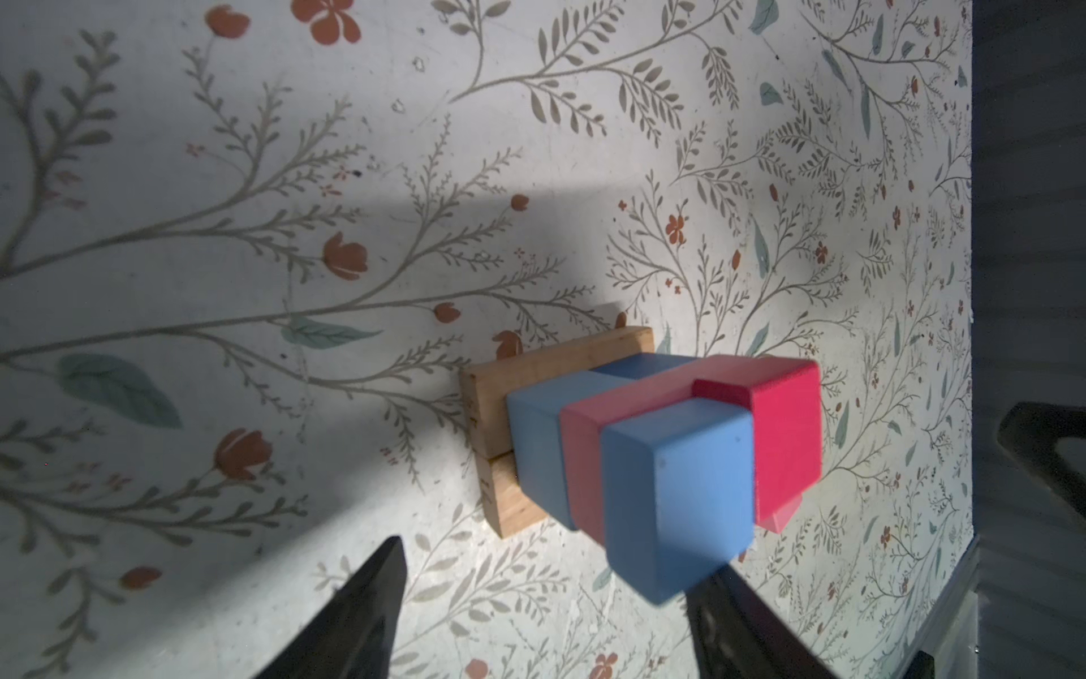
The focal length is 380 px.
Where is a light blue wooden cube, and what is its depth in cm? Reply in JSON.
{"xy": [676, 454], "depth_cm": 6.8}
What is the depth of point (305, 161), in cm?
10.0
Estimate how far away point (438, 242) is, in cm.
11.9
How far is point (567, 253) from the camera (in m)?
0.144
